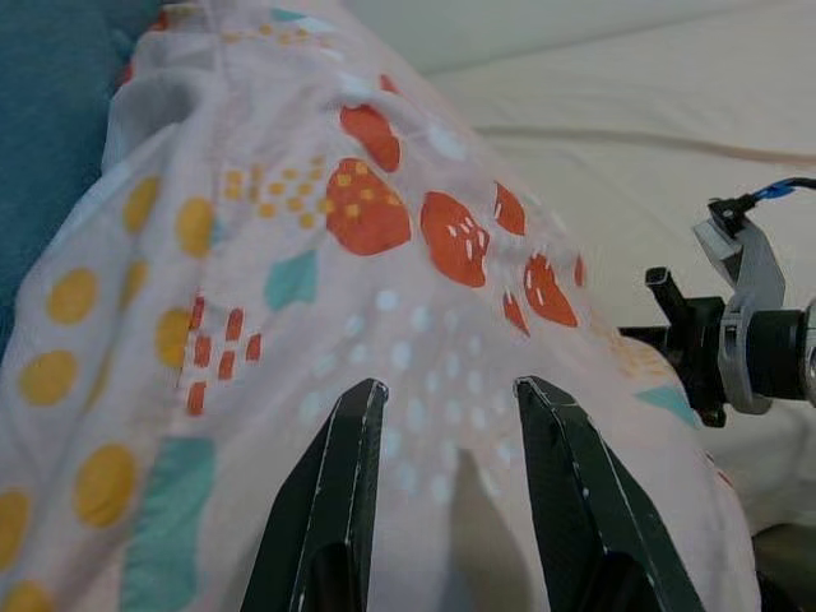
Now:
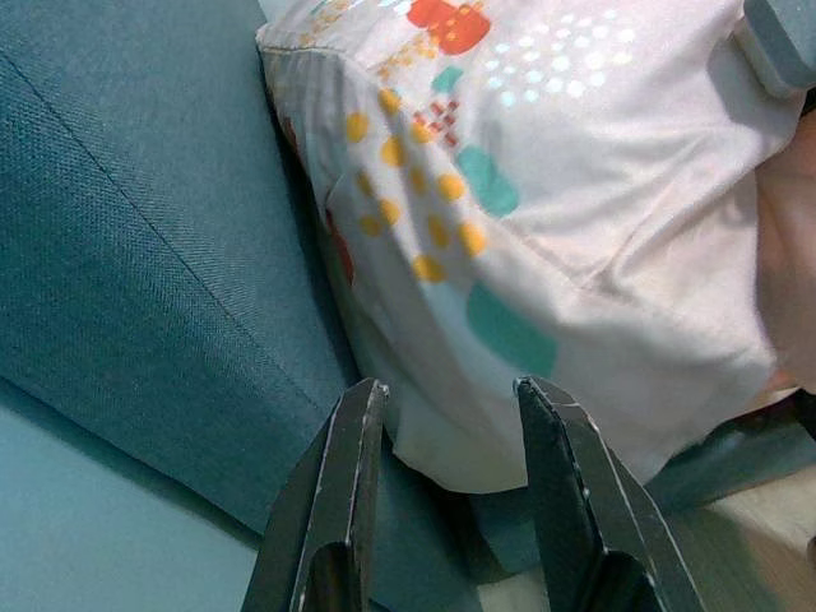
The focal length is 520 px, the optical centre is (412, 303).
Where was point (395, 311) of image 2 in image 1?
hidden
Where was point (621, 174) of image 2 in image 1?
hidden
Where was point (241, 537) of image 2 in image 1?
out of view
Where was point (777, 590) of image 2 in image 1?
out of view
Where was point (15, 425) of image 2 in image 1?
out of view
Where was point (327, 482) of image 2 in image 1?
on the gripper
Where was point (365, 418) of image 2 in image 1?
on the gripper
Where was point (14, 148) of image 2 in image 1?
out of view
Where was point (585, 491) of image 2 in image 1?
on the gripper
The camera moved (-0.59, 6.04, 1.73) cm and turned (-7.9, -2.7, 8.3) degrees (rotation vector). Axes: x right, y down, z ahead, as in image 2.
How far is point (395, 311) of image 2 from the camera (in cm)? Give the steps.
Same point in image 1: hidden, so can't triangulate
Depth: about 28.7 cm
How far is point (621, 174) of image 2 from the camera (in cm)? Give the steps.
Same point in image 1: hidden, so can't triangulate
Depth: about 22.4 cm
